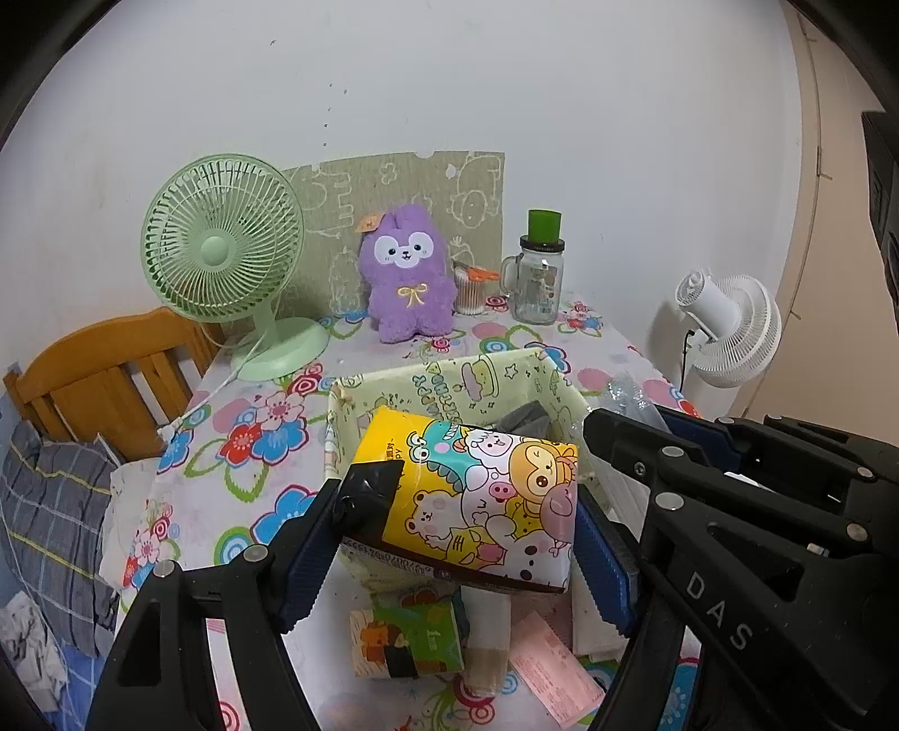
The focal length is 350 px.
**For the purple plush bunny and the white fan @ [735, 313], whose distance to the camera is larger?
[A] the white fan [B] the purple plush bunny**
A

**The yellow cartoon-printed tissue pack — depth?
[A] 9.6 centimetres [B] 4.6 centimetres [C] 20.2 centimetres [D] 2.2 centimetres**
A

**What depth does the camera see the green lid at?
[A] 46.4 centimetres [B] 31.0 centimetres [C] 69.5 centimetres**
A

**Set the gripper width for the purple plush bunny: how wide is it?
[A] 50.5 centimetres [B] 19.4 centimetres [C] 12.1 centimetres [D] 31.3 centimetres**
C

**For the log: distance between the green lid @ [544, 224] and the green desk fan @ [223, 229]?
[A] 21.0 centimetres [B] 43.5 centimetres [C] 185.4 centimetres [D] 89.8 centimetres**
B

